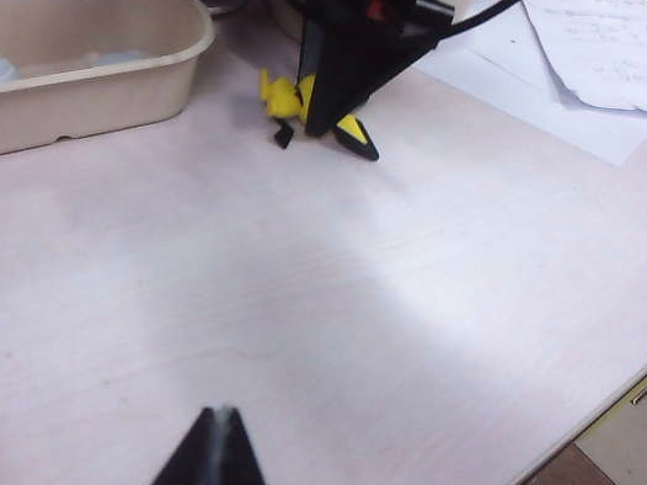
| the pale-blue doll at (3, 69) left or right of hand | left |
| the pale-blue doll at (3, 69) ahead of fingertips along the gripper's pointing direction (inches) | 8.9 |
